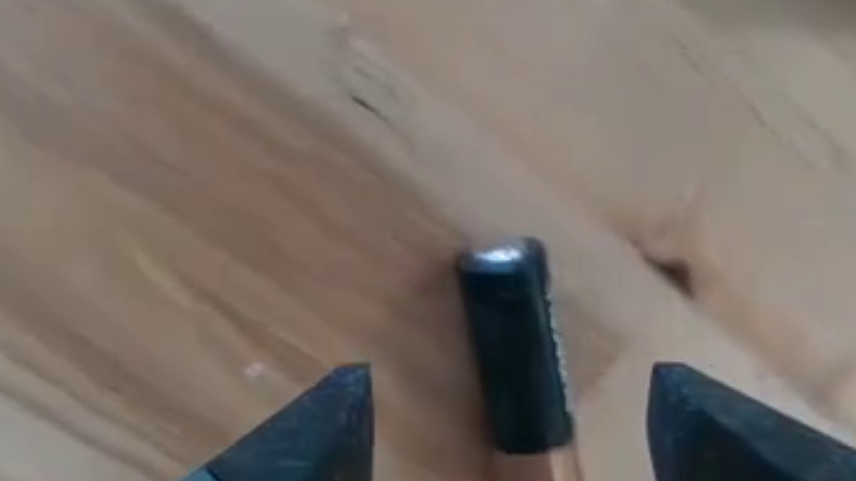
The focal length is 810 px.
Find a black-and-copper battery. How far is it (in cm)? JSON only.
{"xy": [507, 281], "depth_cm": 12.5}
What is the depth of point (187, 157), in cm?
12.0
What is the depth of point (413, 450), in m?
0.140
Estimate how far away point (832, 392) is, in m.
0.153
